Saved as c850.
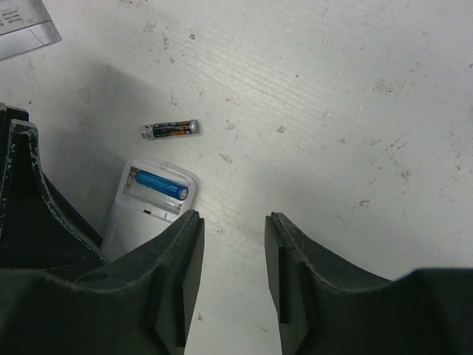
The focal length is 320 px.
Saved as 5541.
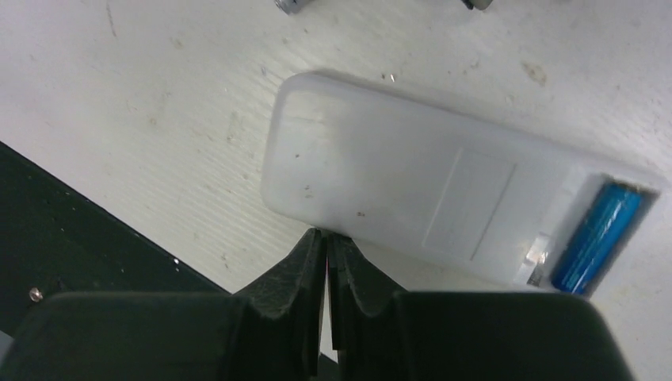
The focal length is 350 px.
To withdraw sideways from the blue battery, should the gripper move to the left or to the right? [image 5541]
Left

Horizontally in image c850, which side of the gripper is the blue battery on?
Left

